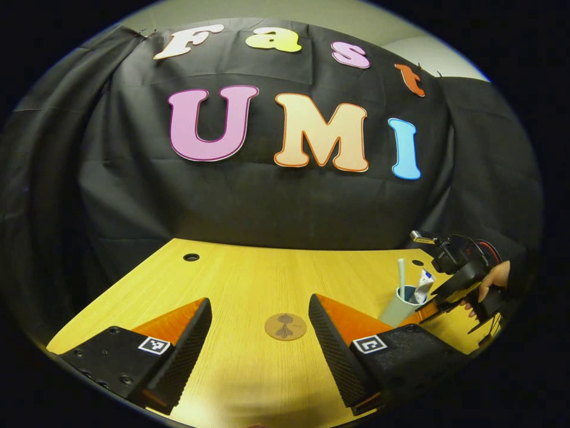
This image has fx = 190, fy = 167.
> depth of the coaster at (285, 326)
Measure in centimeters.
Maybe 31.9 cm.
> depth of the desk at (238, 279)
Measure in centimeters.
Maybe 47.3 cm.
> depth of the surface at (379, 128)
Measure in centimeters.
Maybe 62.8 cm.
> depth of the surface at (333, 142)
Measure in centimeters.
Maybe 61.4 cm.
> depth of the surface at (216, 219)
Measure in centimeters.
Maybe 62.7 cm.
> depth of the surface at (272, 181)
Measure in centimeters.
Maybe 61.9 cm.
